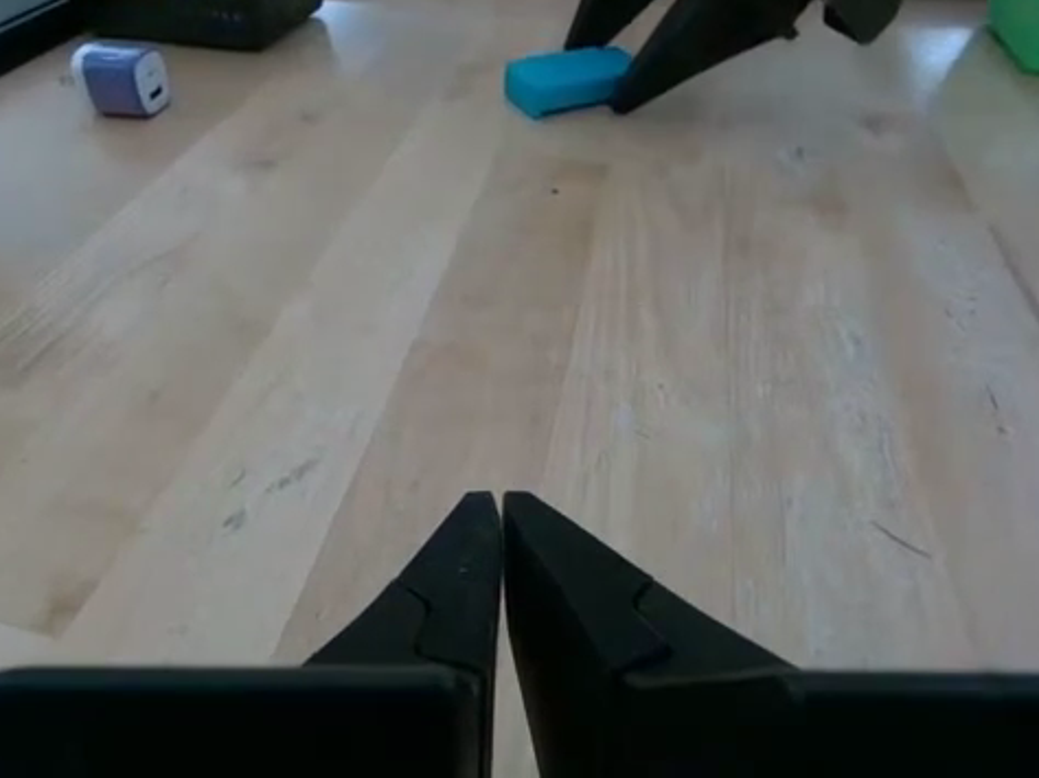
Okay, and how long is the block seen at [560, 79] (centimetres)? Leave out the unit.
5.6
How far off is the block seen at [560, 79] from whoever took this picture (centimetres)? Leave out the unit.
32.6
